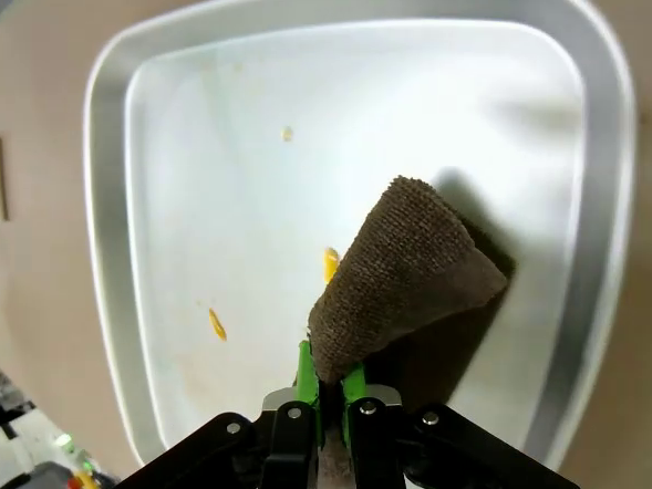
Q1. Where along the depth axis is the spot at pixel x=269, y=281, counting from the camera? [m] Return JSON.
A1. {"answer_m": 0.217}

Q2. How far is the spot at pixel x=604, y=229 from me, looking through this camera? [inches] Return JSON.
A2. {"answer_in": 5.1}

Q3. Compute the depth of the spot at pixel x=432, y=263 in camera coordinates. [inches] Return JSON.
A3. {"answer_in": 4.7}

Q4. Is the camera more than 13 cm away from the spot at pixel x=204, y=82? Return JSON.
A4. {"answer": true}

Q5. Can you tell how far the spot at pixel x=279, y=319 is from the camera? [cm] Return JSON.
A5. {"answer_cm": 21.9}

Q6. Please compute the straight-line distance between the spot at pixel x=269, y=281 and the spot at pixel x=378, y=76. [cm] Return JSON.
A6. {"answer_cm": 11.9}

